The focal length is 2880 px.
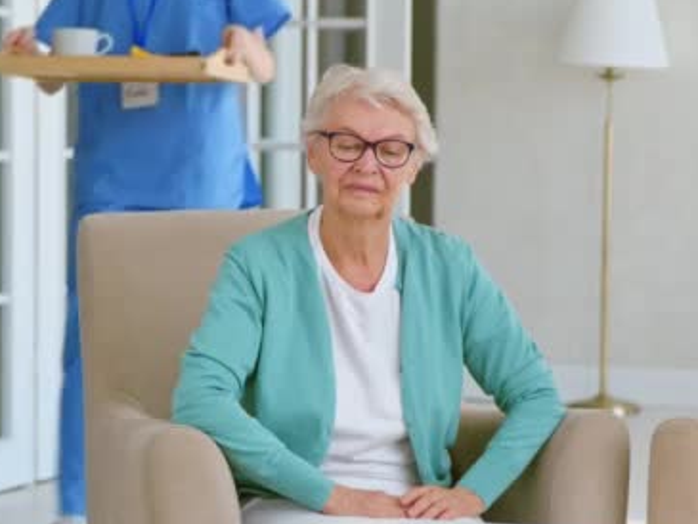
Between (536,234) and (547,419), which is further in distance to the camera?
(536,234)

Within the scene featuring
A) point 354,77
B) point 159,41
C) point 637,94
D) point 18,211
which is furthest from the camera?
point 637,94

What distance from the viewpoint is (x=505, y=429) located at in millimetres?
3883

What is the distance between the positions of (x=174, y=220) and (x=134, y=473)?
788 mm

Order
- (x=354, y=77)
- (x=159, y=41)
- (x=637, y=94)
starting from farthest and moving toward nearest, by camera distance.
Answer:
1. (x=637, y=94)
2. (x=159, y=41)
3. (x=354, y=77)

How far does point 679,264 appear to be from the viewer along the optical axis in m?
10.2

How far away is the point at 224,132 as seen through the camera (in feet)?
19.5

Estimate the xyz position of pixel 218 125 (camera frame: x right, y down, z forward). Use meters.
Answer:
(-0.27, -0.28, 5.92)

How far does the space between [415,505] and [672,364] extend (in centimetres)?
664

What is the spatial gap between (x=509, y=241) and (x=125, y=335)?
6383mm

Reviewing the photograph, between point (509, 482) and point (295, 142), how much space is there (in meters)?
4.12

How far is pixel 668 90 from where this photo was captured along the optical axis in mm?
10158

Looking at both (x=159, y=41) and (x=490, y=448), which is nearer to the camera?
(x=490, y=448)

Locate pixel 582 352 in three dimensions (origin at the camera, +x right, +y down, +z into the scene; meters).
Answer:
(0.84, 0.33, 10.41)

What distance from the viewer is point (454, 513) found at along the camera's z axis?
3740 millimetres

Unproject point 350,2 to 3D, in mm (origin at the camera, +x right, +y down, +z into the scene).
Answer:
(5, -708, 7875)

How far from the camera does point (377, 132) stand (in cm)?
380

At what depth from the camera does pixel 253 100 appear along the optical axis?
312 inches

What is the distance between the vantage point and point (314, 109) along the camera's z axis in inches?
152

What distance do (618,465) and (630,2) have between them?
6.15 meters

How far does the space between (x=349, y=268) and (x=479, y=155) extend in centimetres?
653

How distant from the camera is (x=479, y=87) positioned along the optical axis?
10434 millimetres
